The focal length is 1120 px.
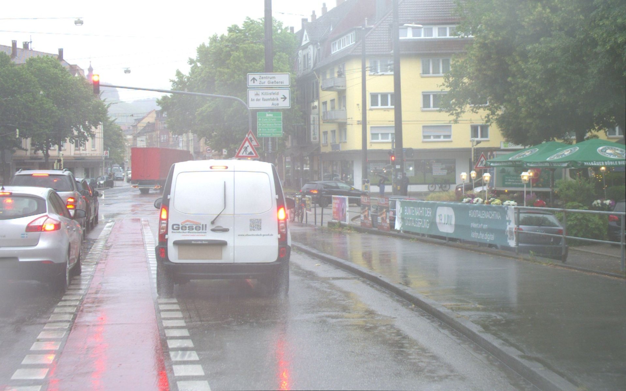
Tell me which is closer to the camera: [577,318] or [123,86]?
[577,318]

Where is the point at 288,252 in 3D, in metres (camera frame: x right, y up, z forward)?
(-0.28, -0.74, 13.74)

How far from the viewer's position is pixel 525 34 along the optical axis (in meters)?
48.8

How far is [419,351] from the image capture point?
9.81 metres

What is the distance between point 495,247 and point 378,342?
425 inches

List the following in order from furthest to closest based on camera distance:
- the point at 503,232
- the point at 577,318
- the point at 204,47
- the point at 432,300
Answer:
the point at 204,47 > the point at 503,232 > the point at 432,300 > the point at 577,318

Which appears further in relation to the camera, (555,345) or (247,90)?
(247,90)

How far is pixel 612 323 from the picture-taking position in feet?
35.5

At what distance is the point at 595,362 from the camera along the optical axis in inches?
330

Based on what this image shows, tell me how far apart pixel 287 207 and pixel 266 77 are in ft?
105

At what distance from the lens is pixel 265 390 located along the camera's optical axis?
1378 centimetres

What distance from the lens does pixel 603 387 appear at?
7.56 metres

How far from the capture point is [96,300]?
545 inches

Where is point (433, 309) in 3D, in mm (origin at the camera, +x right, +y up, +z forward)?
(1407, -1338, 12803)

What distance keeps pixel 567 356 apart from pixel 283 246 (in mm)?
5516

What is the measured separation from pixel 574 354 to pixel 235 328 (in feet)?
18.6

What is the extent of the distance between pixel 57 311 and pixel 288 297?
3090 millimetres

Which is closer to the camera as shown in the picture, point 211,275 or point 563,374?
point 563,374

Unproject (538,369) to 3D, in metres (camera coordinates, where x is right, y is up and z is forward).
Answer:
(1.71, -1.33, 8.41)

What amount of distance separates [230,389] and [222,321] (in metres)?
0.83

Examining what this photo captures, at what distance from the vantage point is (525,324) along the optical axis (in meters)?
10.8

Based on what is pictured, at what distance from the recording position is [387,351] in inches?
393

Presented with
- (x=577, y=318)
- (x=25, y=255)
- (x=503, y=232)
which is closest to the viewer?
(x=577, y=318)
